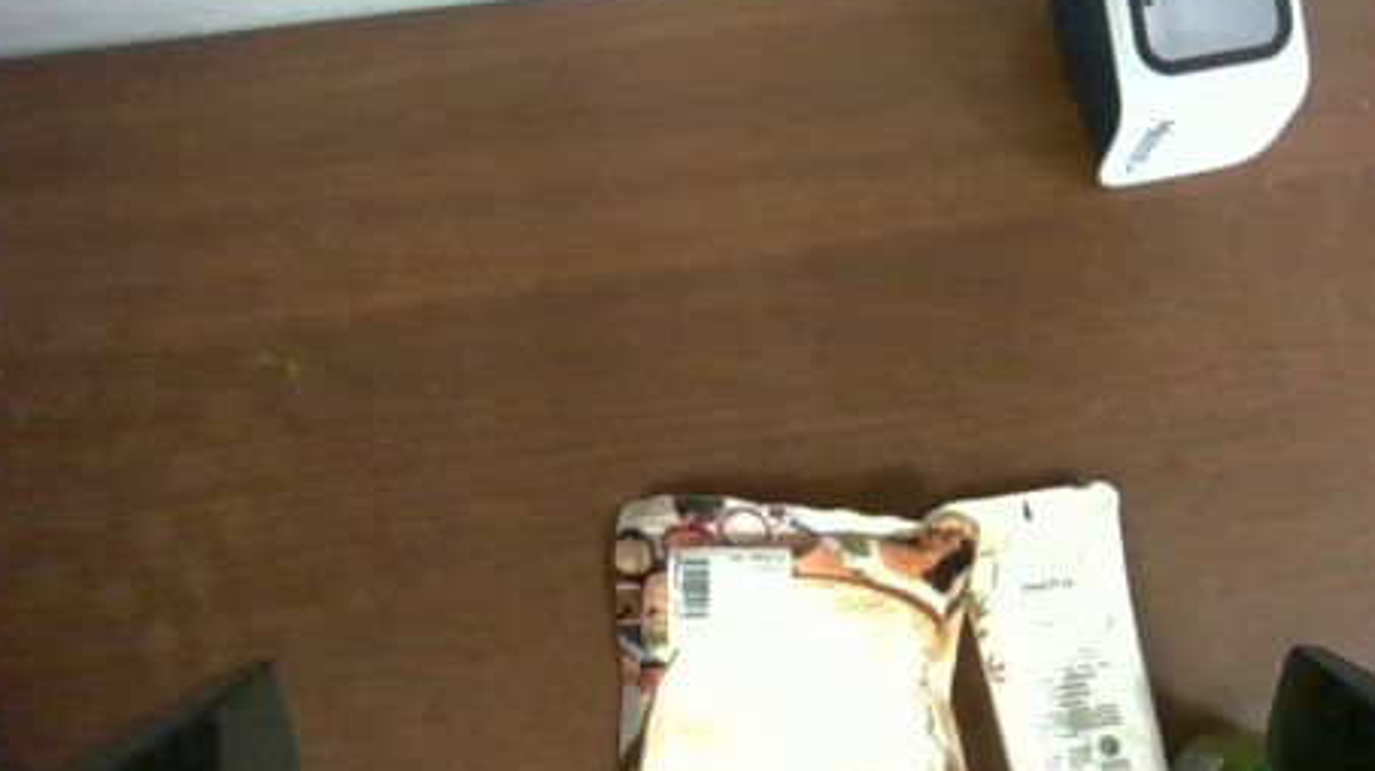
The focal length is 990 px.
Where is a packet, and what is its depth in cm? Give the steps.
Position in the image: (790, 602)
Edge pixels: (623, 699), (948, 699)
Size in the image = 948 - 623 = 325 px
True size: about 13.0 cm
Depth = focal length * true size / size in the image = 990 * 13.0 / 325 = 39.6 cm
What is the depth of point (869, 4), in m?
0.495
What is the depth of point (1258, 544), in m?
0.435
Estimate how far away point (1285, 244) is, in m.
0.475
